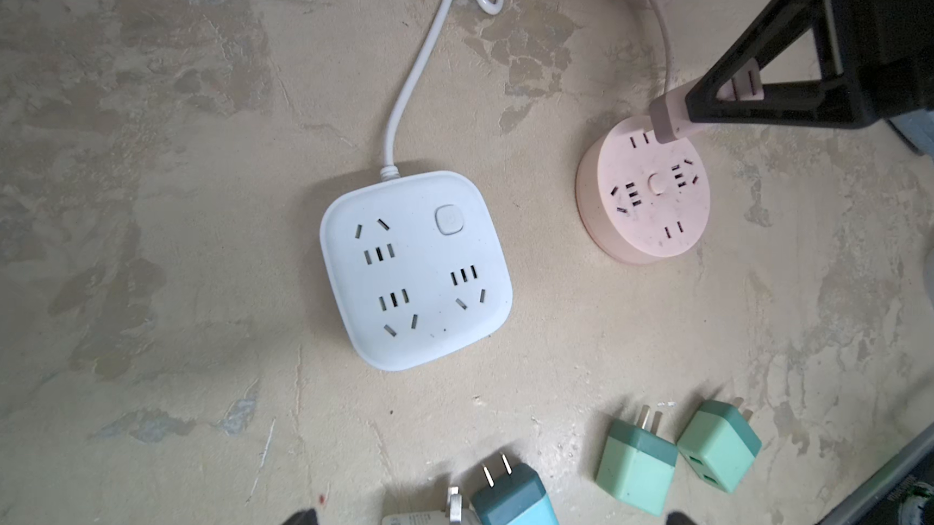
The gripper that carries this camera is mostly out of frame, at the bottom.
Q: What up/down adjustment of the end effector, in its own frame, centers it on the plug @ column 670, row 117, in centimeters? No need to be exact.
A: 7 up
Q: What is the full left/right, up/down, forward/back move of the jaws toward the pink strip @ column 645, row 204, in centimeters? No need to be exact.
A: 11 right, 2 up, 19 forward
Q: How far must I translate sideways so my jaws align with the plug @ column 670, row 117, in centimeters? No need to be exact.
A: 11 right
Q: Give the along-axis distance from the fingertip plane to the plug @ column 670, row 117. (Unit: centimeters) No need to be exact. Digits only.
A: 17
